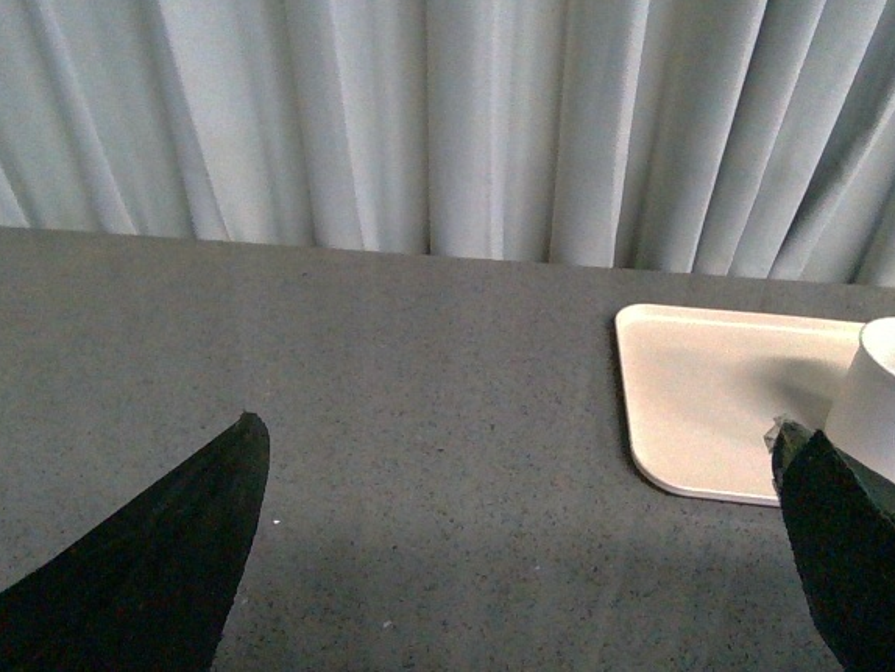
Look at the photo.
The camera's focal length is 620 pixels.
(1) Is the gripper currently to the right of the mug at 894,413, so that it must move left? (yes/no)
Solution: no
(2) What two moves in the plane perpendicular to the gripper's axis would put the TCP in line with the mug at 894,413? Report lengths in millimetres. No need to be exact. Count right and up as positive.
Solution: (239, -158)
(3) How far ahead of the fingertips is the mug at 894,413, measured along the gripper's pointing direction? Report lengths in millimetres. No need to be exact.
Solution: 195
